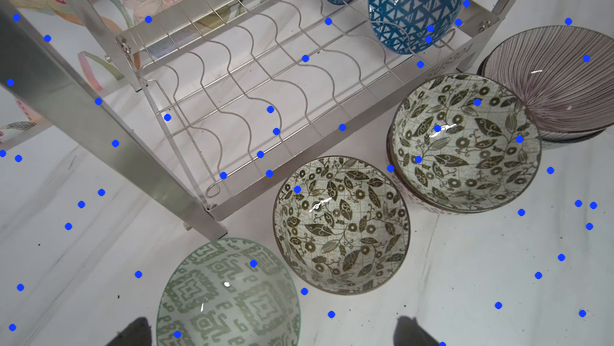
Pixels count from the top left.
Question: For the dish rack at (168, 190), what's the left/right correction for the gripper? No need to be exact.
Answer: 7 centimetres to the left.

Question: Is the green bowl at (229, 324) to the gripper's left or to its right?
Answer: Left.

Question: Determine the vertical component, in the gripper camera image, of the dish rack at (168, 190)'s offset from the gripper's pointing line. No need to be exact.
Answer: 1 centimetre up.

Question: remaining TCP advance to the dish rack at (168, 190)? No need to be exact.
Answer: 9 centimetres.

